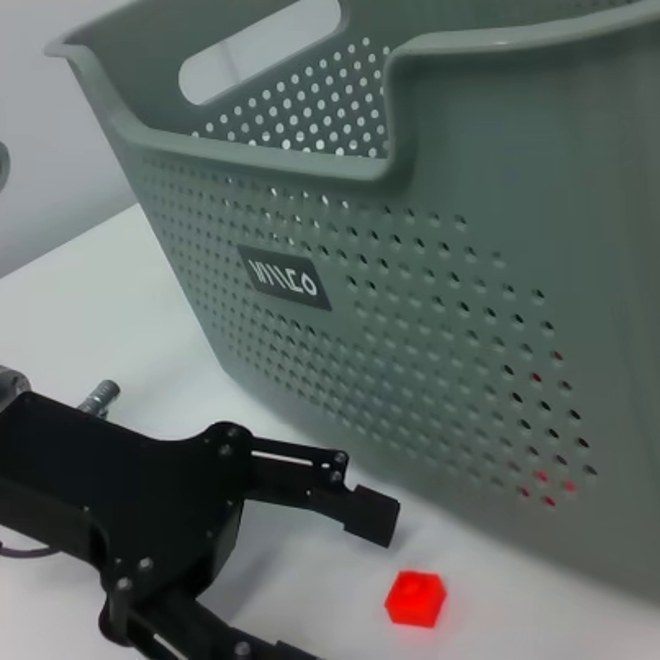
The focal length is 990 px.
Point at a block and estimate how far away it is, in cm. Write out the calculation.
Location: (416, 596)
Edges: (387, 595), (444, 602)
Size in pixels = √((444 − 387)² + (602 − 595)²) = 57 px
Real size ≈ 2.1 cm
Depth = focal length × real size / size in pixels = 990 × 2.1 / 57 = 36.5 cm
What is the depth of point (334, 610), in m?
0.363
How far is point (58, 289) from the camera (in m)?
0.736
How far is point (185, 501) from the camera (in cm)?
32.5
